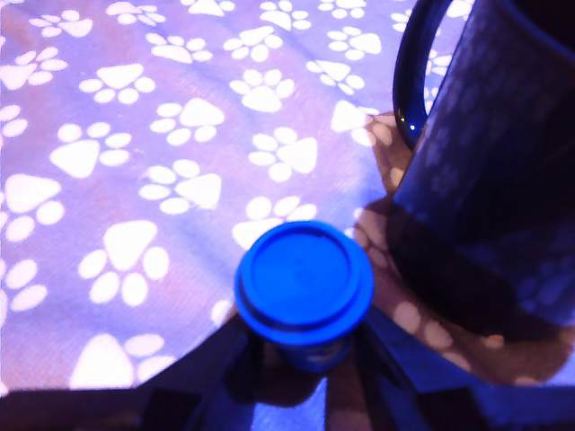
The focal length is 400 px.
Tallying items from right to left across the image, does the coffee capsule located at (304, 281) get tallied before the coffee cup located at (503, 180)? no
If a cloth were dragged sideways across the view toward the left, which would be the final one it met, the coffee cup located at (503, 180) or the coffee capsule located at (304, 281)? the coffee capsule
